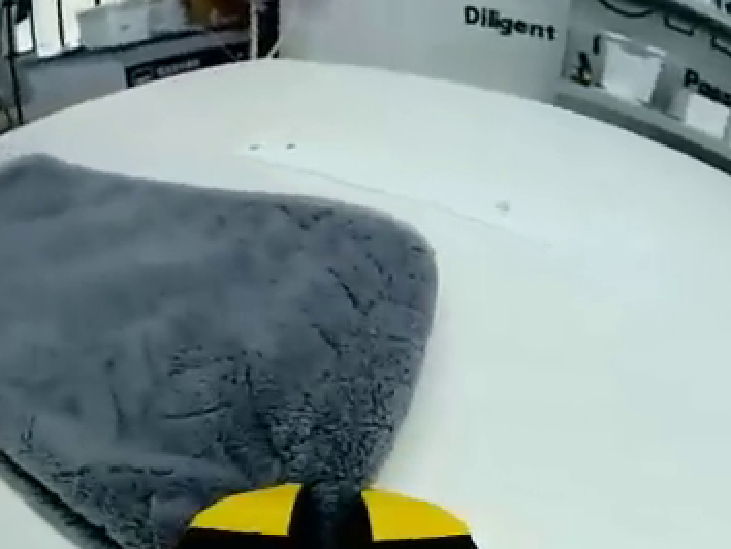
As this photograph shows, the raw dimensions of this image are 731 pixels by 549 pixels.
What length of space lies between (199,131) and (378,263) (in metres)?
0.358

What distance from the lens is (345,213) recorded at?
20.6 centimetres

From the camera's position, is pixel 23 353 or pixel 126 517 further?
pixel 23 353

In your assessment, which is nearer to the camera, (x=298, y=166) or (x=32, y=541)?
(x=32, y=541)

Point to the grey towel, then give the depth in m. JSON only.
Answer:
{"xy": [162, 343], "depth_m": 0.144}

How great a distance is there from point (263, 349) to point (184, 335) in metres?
0.031

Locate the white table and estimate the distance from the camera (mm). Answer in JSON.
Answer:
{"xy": [626, 374], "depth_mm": 186}

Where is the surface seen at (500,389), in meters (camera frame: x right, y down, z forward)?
(0.058, 0.048, 0.175)

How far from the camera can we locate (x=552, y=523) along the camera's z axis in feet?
0.406

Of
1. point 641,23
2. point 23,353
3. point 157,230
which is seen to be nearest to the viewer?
point 23,353

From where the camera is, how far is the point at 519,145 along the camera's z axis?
18.97 inches

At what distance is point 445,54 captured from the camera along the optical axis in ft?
7.485

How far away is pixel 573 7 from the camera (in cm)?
182.5

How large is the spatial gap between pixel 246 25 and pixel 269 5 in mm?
237

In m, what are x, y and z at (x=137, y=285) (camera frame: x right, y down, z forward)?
(-0.097, 0.004, 0.170)

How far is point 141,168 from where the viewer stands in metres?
0.346

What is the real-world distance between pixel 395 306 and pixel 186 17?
9.392 feet

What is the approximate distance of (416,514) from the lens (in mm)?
87

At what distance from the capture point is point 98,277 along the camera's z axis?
6.84 inches
